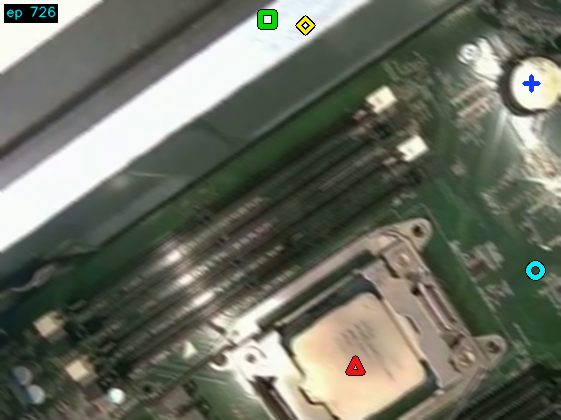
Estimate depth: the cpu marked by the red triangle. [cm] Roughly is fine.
22cm.
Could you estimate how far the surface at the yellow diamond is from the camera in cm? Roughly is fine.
8cm.
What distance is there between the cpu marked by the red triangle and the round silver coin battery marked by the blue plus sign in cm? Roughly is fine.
13cm.
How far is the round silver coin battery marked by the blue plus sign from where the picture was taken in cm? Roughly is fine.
21cm.
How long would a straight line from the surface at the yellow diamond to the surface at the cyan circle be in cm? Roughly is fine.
19cm.
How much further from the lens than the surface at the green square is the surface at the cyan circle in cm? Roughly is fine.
15cm.
